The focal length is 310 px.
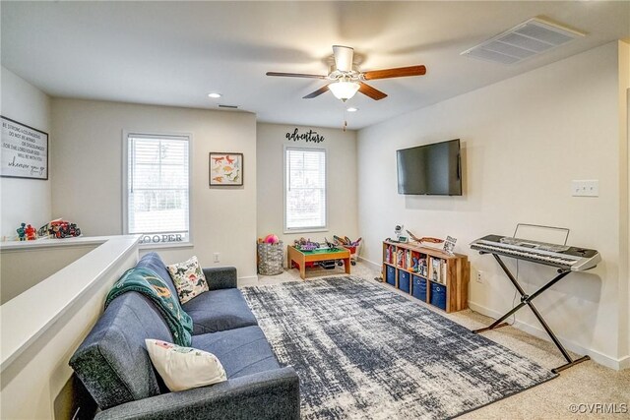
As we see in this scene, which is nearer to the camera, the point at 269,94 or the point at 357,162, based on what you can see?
the point at 269,94

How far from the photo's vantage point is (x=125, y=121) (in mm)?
4016

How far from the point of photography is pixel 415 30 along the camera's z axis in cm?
220

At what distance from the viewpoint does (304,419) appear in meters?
1.86

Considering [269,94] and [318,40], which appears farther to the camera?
[269,94]

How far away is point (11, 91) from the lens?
2.89 meters

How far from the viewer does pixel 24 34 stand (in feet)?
7.30

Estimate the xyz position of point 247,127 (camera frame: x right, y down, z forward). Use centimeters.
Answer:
(-98, -121, 453)

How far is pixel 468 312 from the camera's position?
3.53 m

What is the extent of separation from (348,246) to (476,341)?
3037mm

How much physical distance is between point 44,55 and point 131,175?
1.76m

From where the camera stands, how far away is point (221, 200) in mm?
4469

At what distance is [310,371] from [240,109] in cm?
343

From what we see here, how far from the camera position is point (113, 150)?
399 cm

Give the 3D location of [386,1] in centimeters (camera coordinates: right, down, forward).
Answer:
(43, -125, 186)

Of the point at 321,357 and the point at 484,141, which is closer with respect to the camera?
the point at 321,357

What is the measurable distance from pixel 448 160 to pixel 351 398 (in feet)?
9.29

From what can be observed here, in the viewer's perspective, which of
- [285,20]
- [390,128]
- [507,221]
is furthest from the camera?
[390,128]

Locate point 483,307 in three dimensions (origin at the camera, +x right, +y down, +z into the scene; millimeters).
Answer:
(1885, 1088, 3463)

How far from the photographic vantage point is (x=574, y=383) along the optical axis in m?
2.22

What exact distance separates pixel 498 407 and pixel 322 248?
355 cm

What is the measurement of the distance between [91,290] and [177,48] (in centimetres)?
192

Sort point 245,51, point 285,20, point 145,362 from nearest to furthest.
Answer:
point 145,362
point 285,20
point 245,51
